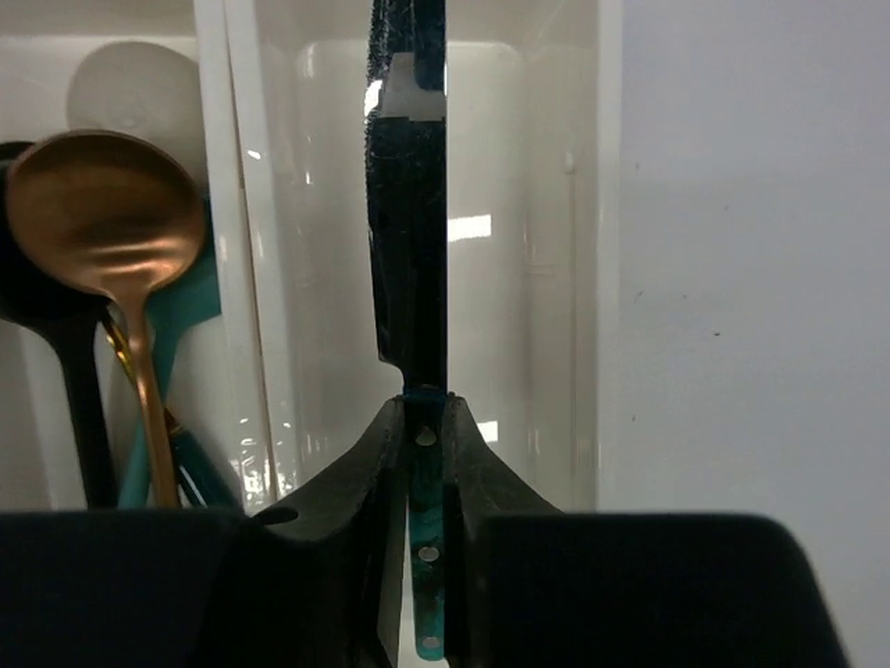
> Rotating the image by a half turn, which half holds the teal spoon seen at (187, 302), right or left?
Right
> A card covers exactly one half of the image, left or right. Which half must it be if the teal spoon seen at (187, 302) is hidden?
Left
